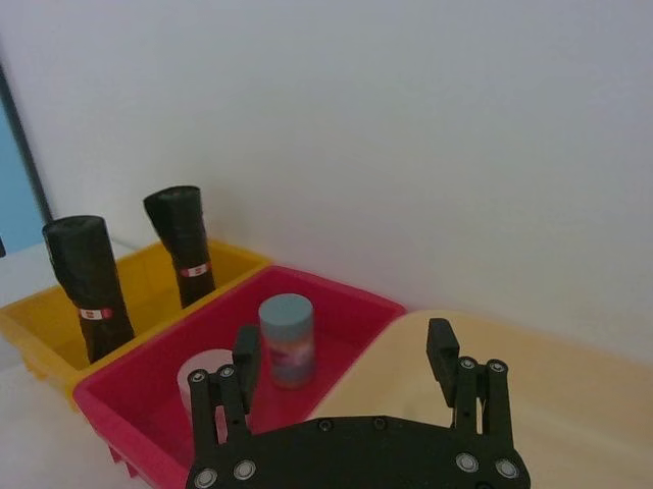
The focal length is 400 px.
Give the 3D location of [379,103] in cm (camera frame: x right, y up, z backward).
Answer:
(4.4, 12.2, -34.5)

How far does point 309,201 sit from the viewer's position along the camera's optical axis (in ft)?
1.43

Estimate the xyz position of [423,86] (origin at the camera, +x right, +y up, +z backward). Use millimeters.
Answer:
(76, 126, -316)

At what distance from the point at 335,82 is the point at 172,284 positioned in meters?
0.36

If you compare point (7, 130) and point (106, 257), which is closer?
point (106, 257)

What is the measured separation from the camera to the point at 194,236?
1.444ft

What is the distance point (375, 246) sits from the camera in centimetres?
40.9

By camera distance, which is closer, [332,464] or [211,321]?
[332,464]

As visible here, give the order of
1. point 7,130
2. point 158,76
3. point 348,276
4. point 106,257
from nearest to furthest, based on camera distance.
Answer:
1. point 106,257
2. point 348,276
3. point 158,76
4. point 7,130

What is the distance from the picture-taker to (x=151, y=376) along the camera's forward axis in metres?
0.35

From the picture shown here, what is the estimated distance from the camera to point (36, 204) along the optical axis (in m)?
0.80

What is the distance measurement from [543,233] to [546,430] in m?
0.17

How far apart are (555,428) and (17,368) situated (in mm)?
526

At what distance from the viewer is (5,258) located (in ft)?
2.20

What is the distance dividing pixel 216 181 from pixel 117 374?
0.26 metres

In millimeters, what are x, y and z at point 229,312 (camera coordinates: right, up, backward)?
(-105, -71, -422)

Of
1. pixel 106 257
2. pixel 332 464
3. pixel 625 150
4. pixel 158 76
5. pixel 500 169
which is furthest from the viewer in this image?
pixel 158 76

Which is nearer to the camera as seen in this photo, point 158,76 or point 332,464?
point 332,464

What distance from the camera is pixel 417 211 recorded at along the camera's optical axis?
0.36 metres

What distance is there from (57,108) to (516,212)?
2.321ft

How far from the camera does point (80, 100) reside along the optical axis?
23.75 inches

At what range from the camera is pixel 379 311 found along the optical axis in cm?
40.2

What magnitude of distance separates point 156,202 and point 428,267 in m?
0.28
